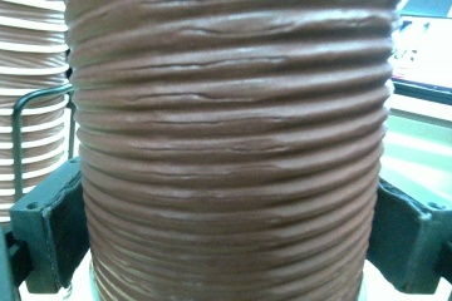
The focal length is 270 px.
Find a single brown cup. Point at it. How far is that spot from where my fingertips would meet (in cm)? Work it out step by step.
Where the fingertips would meet: pixel (216, 166), depth ≈ 11.2 cm
Single brown cup: pixel (231, 144), depth ≈ 4.7 cm
Ahead = object depth − fingertip depth = 4.7 − 11.2 = -6.5 cm
Right of the fingertips ≈ -0.3 cm
Down from the fingertips ≈ -0.7 cm
Distance = √(ahead² + right² + down²) = √((-6.5)² + (-0.3)² + (-0.7)²) = 6.5 cm
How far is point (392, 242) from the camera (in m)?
0.070
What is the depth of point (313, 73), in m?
0.046
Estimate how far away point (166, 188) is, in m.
0.051
